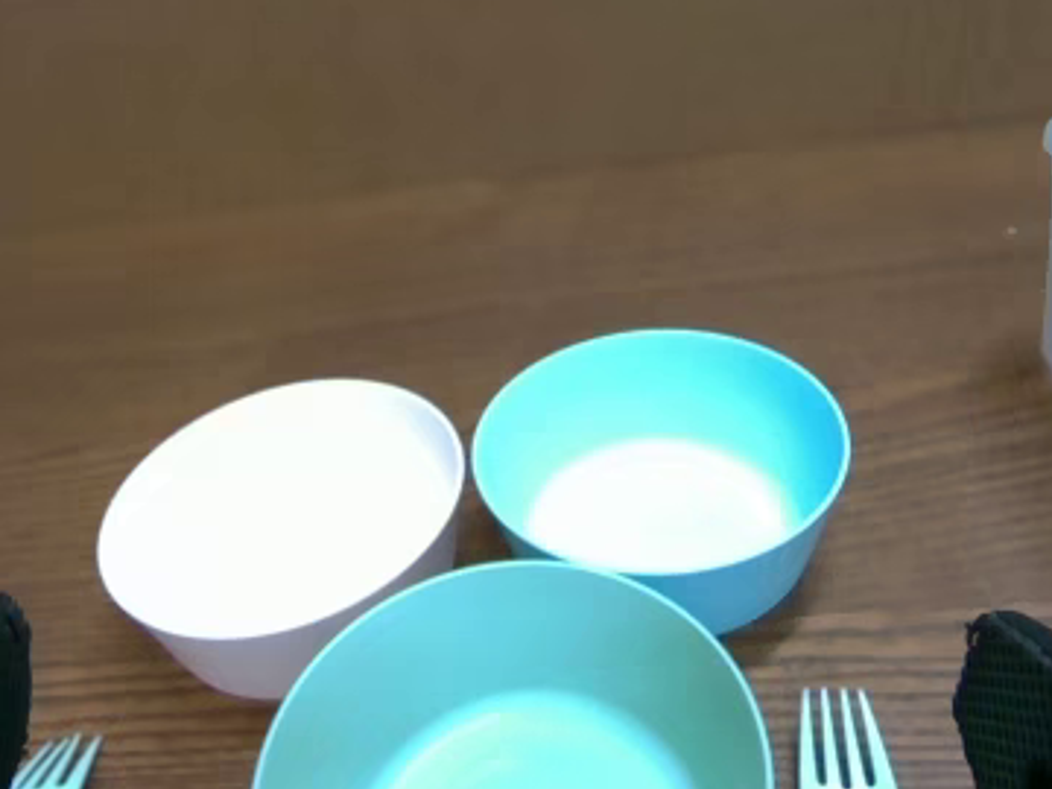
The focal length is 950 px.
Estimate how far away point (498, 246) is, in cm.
53.6
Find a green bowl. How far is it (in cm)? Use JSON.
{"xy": [530, 699], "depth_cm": 27.3}
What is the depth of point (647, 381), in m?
0.364
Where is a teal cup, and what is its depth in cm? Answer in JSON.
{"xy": [664, 436], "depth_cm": 37.0}
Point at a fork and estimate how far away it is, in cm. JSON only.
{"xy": [48, 784], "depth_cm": 27.0}
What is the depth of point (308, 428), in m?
0.371
